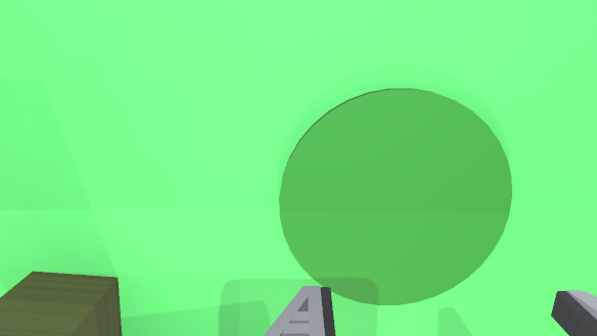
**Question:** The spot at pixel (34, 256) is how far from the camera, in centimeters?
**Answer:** Approx. 17.1 cm.

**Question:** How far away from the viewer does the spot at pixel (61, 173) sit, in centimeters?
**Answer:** Approx. 16.1 cm.

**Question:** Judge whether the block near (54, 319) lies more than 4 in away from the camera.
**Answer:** Yes.

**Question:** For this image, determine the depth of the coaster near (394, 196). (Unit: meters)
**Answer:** Approx. 0.157 m.

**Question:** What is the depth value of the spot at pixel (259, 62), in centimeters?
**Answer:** Approx. 14.7 cm.

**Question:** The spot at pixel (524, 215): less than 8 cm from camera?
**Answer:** No.

